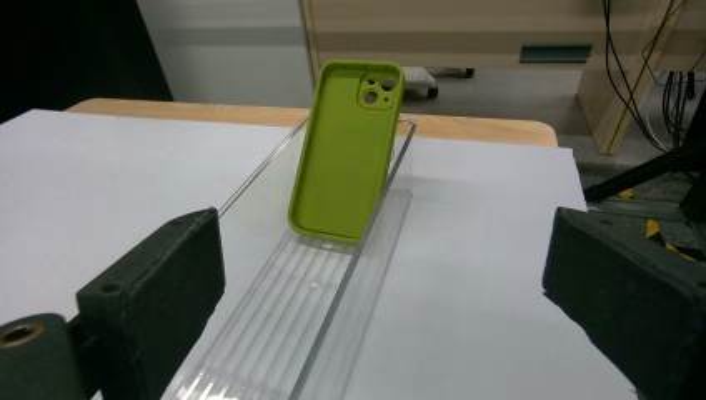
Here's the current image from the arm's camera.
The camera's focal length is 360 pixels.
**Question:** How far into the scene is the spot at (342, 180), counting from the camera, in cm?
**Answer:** Roughly 30.3 cm from the viewpoint.

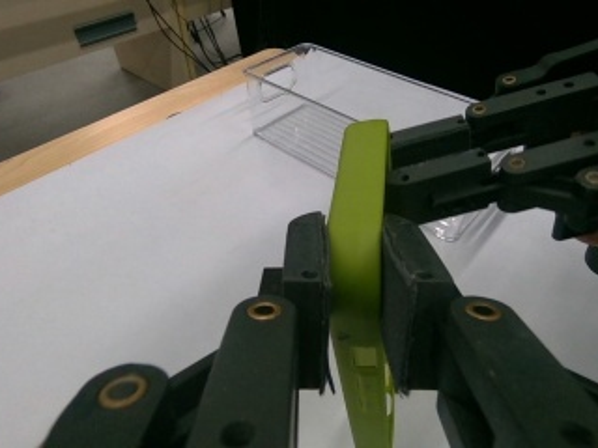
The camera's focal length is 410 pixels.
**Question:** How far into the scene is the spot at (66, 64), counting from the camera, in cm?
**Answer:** Roughly 208.5 cm from the viewpoint.

